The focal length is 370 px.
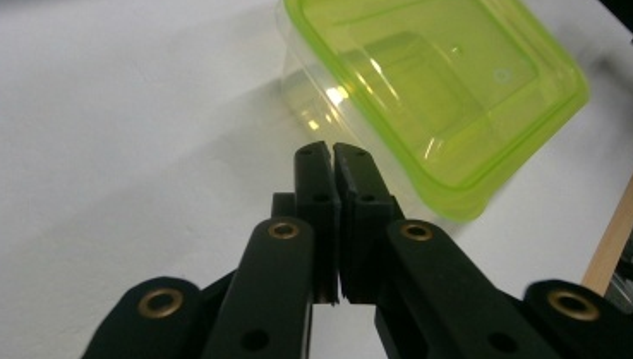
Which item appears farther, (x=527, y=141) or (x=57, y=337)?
(x=527, y=141)

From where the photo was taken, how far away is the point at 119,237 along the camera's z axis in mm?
125

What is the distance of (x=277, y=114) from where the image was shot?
0.18m

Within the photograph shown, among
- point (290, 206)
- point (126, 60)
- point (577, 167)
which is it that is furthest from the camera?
point (577, 167)

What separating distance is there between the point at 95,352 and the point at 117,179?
0.319 feet

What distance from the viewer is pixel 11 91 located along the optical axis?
132 mm

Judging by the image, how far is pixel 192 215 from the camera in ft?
0.46

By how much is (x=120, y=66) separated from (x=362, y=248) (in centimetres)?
13.3

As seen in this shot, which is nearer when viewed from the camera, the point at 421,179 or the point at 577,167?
the point at 421,179

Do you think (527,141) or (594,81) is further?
(594,81)

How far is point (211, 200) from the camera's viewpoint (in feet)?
0.48

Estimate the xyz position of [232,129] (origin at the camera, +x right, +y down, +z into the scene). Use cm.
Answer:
(-3.7, -2.2, 16.3)

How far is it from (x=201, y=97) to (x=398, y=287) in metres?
0.13

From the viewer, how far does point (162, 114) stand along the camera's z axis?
153 millimetres

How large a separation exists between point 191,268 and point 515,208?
0.600 feet

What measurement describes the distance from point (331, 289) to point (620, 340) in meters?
0.05

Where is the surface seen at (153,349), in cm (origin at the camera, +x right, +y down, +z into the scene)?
(-2.3, 2.4, 5.1)

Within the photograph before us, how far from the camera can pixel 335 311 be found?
0.14 metres

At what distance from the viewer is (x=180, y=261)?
130 millimetres

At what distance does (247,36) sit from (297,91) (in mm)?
44

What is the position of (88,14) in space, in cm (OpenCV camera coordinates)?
(-10.0, -7.2, 15.9)

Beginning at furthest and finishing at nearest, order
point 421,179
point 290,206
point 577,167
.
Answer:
1. point 577,167
2. point 421,179
3. point 290,206

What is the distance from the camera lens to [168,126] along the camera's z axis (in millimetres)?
152
